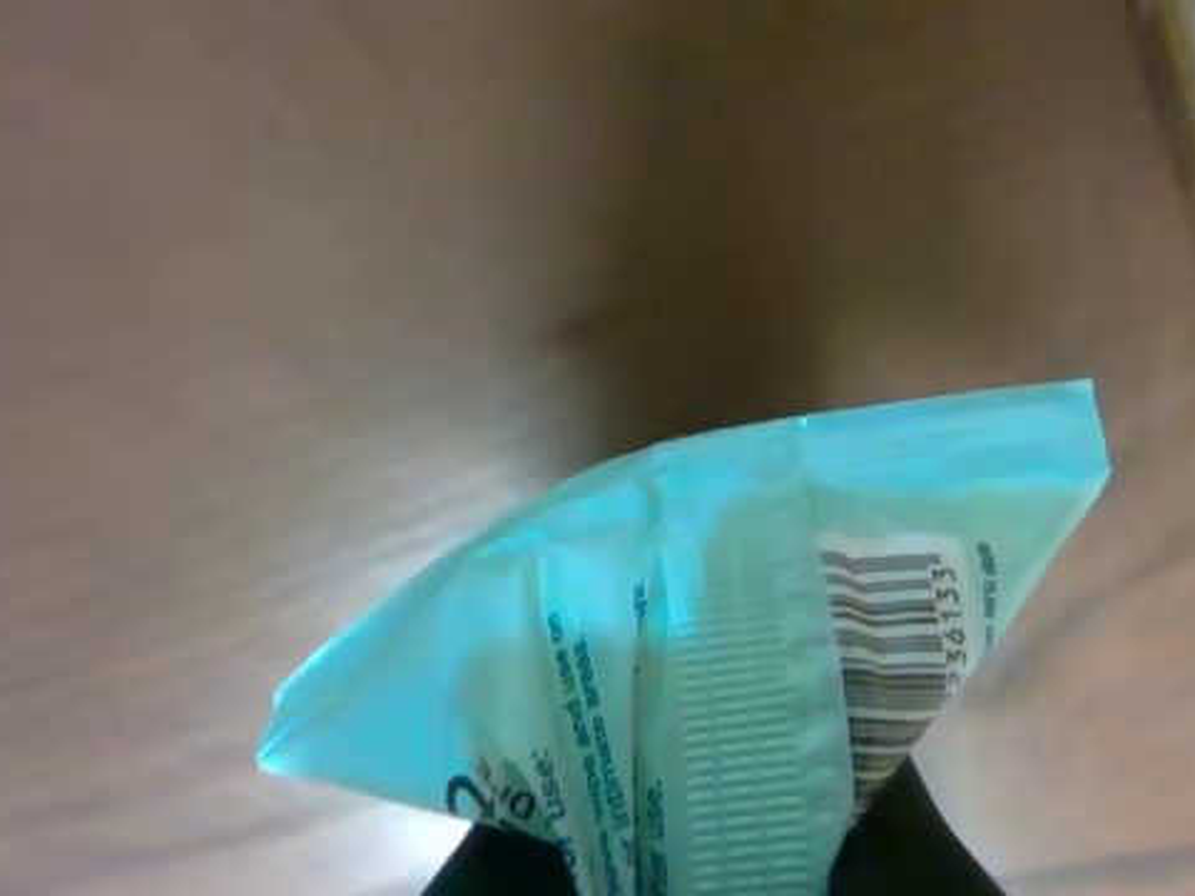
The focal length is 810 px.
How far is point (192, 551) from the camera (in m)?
0.133
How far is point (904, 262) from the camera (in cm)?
12.5
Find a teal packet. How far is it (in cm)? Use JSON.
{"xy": [646, 685], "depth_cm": 7.0}
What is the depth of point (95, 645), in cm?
13.6
